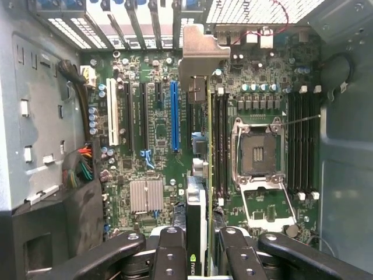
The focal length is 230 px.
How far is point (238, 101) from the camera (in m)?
0.315
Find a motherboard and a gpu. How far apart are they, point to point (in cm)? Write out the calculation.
Motherboard: pixel (158, 157), depth ≈ 31.4 cm
Gpu: pixel (196, 216), depth ≈ 12.6 cm
Difference across the image ≈ 4.8 cm
Depth difference = 31.4 - 12.6 = 18.8 cm
Straight-line distance = √(difference across the image² + depth difference²) = √(4.8² + 18.8²) = 19.4 cm
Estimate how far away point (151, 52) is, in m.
0.306
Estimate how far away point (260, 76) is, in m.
0.315
